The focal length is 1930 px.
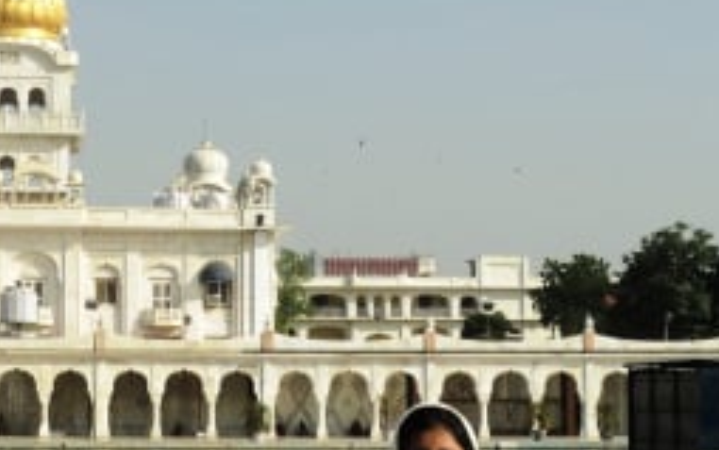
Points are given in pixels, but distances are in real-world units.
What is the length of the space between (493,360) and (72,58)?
855 inches

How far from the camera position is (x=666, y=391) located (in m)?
50.0

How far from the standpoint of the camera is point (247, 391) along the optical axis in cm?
6835

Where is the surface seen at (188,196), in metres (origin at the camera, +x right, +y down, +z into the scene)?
(-6.90, -1.14, 77.52)

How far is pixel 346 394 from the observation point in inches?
2734

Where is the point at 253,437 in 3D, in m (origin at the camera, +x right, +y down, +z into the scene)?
(-3.60, 7.20, 65.03)

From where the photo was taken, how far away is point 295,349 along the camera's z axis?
66.5 metres

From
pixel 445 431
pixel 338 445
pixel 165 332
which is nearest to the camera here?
pixel 445 431

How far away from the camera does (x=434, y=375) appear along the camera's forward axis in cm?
6695

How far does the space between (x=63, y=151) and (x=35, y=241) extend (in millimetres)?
5768

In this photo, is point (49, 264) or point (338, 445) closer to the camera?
point (338, 445)

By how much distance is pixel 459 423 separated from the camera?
17.1 feet

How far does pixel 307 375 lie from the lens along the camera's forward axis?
67.1 meters

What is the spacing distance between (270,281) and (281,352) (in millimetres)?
6904

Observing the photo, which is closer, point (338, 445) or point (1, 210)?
point (338, 445)

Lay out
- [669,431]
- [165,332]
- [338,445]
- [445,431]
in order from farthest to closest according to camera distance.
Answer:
1. [165,332]
2. [338,445]
3. [669,431]
4. [445,431]

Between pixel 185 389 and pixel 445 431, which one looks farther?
pixel 185 389

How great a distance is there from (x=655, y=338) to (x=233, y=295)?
59.1ft

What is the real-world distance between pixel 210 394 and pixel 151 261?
8489 mm

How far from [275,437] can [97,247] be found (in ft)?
37.5

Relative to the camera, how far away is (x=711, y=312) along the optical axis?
77.7m

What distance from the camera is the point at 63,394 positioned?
6791 centimetres

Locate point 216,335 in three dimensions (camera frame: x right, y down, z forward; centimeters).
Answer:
(-533, 411, 7159)
